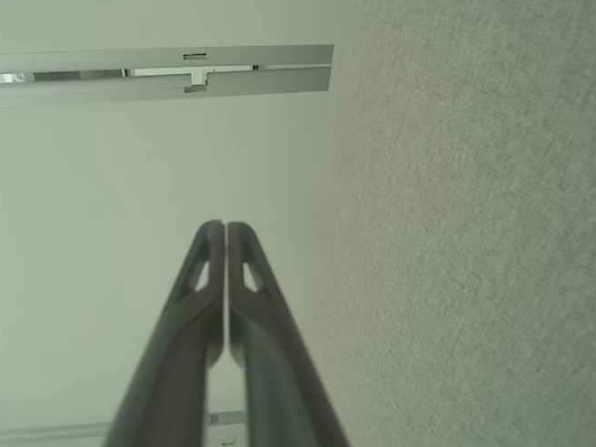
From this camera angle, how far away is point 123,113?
693 millimetres

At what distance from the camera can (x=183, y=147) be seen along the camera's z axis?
75.4cm

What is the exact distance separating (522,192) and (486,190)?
0.066 feet

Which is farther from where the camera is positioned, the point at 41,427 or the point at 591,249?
the point at 41,427

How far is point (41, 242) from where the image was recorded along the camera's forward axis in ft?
2.659

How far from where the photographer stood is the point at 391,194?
0.951 feet

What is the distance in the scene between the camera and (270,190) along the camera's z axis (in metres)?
0.846

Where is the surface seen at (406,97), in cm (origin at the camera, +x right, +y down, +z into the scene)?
(6.0, -7.1, 26.3)

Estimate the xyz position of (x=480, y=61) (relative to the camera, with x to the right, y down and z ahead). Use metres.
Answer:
(0.077, -0.069, 0.203)

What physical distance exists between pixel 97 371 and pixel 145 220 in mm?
498

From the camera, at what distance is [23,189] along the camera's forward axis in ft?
2.405

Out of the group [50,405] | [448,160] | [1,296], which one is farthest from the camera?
[50,405]

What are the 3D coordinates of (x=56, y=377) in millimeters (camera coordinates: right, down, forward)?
(-611, 399, 1058)

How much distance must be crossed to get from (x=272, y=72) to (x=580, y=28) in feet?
1.956

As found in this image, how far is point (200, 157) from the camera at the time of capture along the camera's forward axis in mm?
773

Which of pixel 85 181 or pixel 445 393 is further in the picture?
pixel 85 181

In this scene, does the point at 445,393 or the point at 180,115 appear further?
the point at 180,115

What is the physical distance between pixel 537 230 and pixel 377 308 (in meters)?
0.151

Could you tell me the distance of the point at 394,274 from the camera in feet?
0.957

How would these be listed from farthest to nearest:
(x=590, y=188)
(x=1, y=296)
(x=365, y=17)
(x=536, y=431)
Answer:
1. (x=1, y=296)
2. (x=365, y=17)
3. (x=536, y=431)
4. (x=590, y=188)

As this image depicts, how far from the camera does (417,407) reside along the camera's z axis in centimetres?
27.9

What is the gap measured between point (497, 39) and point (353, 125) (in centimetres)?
15.9

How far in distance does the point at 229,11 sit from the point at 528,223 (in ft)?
1.899
